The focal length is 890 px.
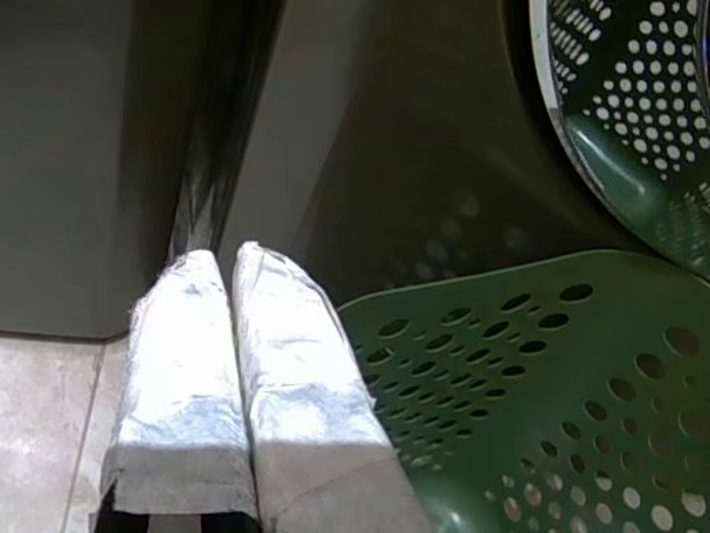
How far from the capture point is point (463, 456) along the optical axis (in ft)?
2.331

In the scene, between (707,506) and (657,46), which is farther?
(707,506)

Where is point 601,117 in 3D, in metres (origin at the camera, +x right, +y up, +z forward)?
(0.109, 0.068, 0.448)

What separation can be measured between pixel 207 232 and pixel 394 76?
21.7cm

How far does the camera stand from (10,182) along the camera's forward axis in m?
0.543

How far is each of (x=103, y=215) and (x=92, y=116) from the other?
9.7cm

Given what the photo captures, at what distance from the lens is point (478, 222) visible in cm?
53.3

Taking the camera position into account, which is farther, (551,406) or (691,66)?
(551,406)

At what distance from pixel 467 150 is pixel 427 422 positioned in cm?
24.1

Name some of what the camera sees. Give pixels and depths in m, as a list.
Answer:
- chrome-rimmed door [648, 186]: 0.483 m

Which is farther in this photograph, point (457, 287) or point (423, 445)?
point (423, 445)

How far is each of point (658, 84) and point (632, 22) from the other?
0.038 meters

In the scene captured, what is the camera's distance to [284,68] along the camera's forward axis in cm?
47.0

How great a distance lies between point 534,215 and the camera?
52.5 cm

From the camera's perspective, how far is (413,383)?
0.579 m

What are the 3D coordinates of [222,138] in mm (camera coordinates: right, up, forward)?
(-83, 79, 547)

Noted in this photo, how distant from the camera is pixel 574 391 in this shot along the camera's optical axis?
24.50 inches

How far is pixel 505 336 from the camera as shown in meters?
0.577
